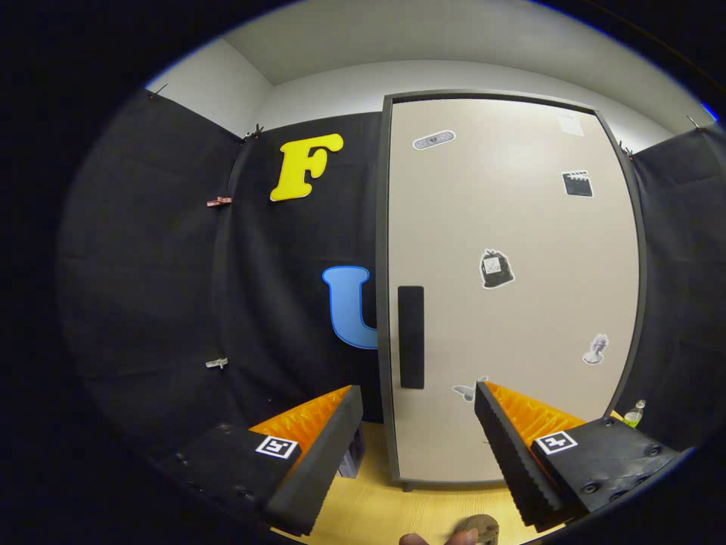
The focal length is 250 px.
What's the range from the camera to the cabinet door located at (510, 288)? Measure in millimeters. Roughly is fine. Just the number.
253
Quick one: the spot at (398, 309) or the spot at (260, 181), which is farther out from the camera?
spot at (260, 181)
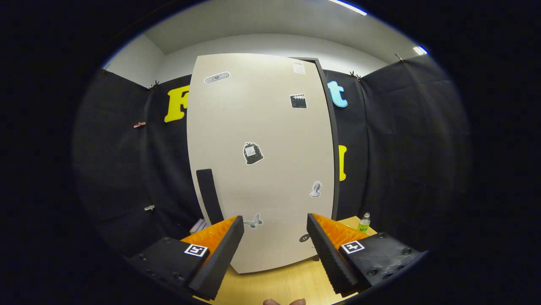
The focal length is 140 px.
What's the range from the camera to the small green bottle located at (364, 223)? Measure in millimeters. Roughly is fine. Just the number.
550
Quick one: the tall beige shoe cabinet located at (262, 127) or the spot at (330, 73), which is farther out from the camera?
spot at (330, 73)
